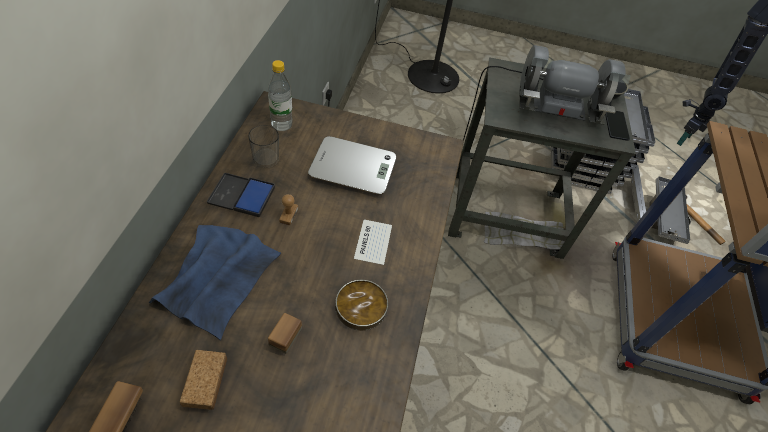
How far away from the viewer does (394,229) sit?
4.494ft

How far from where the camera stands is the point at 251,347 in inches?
44.49

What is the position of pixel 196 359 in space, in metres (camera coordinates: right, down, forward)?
(-0.383, 0.293, 1.072)

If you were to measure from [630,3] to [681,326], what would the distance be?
2.196 m

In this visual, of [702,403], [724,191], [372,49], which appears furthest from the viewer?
[372,49]

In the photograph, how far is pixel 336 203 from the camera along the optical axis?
1404mm

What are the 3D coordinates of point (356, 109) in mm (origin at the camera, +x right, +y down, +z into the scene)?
(-158, -612, 3018)

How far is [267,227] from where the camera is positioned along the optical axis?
1.331 meters

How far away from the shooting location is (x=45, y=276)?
0.899 m

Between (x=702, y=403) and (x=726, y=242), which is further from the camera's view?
(x=726, y=242)

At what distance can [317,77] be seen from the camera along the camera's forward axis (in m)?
2.315

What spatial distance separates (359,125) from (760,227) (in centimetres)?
126.1

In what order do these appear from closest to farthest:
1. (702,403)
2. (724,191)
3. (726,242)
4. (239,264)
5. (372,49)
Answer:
(239,264) → (724,191) → (702,403) → (726,242) → (372,49)

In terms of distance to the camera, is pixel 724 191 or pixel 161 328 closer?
pixel 161 328

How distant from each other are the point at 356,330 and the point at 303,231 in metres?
0.303

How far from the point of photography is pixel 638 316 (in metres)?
2.157

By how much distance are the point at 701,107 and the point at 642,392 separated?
118.4 cm

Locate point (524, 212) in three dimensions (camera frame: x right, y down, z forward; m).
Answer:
(0.712, -0.018, 2.662)

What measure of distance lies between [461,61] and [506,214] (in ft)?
4.196

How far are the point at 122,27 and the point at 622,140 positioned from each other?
67.96 inches

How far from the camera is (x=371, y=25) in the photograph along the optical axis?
3257 millimetres

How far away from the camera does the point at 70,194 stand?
908 mm

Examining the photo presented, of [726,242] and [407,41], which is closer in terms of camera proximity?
[726,242]
